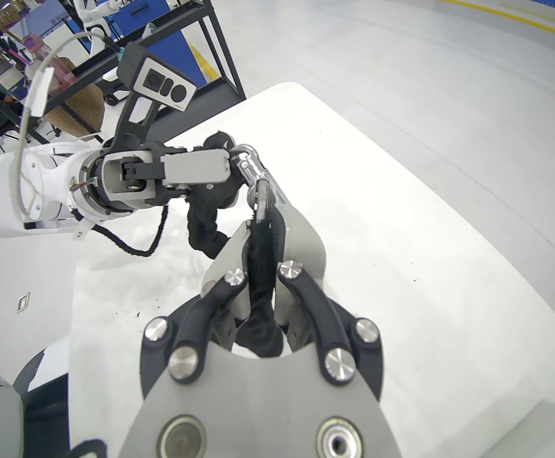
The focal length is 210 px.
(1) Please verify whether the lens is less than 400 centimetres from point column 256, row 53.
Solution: Yep.
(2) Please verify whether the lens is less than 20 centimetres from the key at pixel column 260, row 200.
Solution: Yep.
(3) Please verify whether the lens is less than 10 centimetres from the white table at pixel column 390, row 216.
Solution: Nope.
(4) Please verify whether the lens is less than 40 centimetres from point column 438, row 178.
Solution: Nope.
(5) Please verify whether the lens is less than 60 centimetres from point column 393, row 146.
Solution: Nope.
